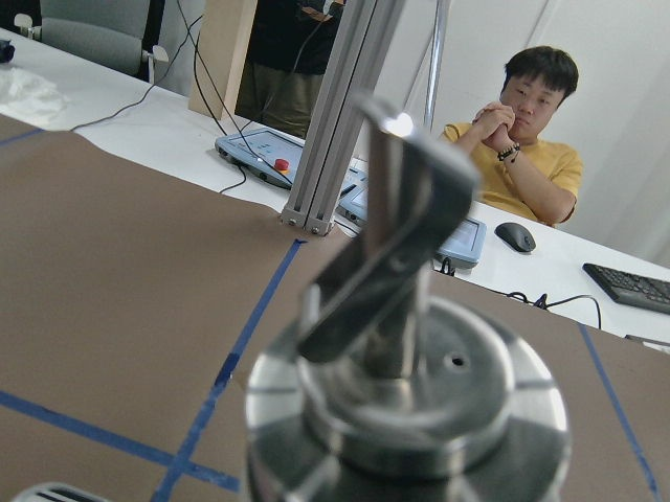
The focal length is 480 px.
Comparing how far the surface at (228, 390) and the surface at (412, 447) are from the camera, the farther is the surface at (228, 390).
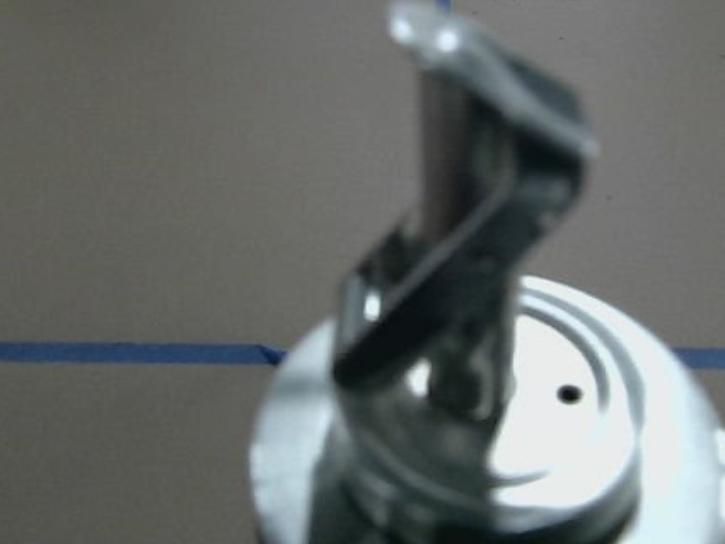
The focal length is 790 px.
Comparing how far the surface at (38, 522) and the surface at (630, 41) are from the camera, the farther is the surface at (630, 41).
